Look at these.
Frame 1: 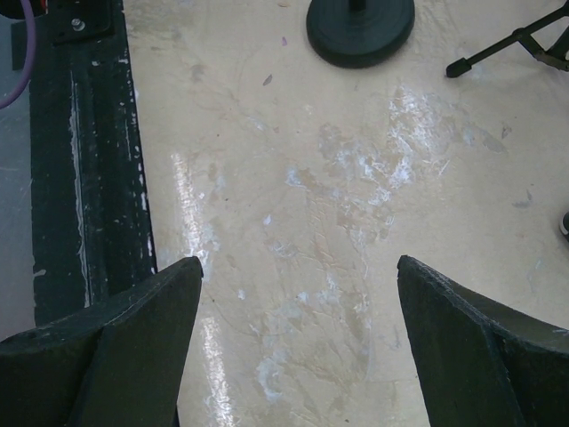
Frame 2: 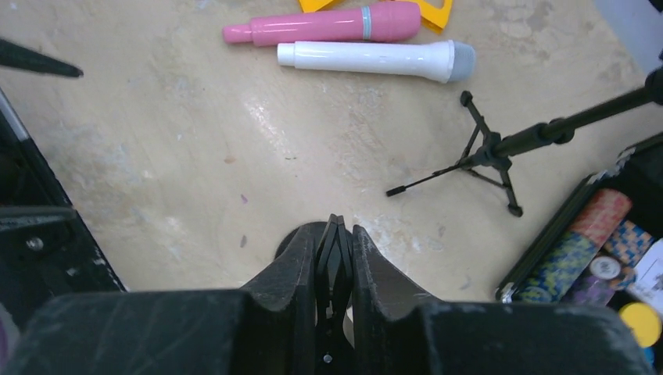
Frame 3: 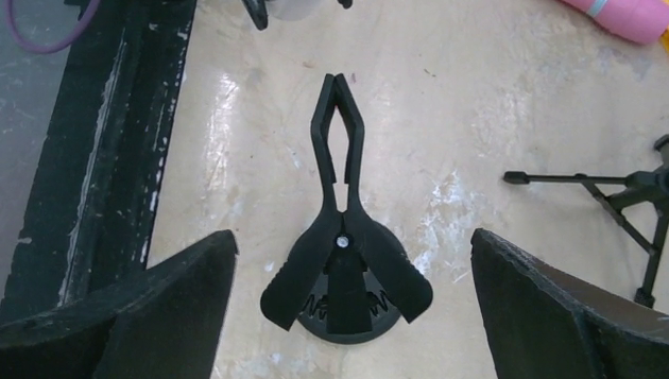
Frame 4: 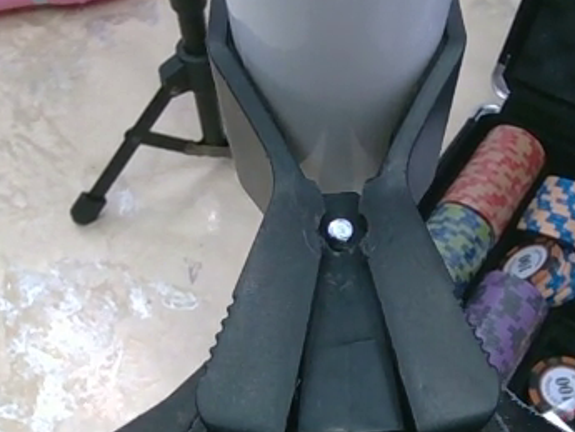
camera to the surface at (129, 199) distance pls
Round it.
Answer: 0.46 m.
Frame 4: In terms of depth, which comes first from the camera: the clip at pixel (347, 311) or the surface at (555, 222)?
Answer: The clip at pixel (347, 311).
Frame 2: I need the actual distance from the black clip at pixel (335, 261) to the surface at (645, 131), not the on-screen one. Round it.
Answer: 0.54 m.
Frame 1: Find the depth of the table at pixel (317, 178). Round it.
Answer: 0.36 m.
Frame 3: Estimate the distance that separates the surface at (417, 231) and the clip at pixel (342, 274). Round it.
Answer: 0.28 m.
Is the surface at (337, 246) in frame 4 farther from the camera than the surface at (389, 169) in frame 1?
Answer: No.
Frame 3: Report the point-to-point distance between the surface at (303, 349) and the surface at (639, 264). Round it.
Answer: 0.31 m.
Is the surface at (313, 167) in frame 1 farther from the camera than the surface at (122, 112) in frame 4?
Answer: No.
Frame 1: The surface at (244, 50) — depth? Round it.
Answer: 0.42 m.
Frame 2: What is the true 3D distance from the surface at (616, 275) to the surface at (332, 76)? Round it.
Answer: 0.40 m.
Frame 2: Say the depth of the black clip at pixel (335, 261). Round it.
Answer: 0.12 m.
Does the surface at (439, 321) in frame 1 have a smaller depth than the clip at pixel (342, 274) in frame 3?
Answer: Yes.
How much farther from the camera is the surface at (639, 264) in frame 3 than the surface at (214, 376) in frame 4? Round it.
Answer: 0.30 m.
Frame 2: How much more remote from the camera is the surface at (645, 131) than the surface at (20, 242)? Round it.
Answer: 0.08 m.
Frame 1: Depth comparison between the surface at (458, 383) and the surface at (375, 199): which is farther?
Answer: The surface at (375, 199).
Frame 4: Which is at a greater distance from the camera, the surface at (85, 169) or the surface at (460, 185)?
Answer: The surface at (85, 169).
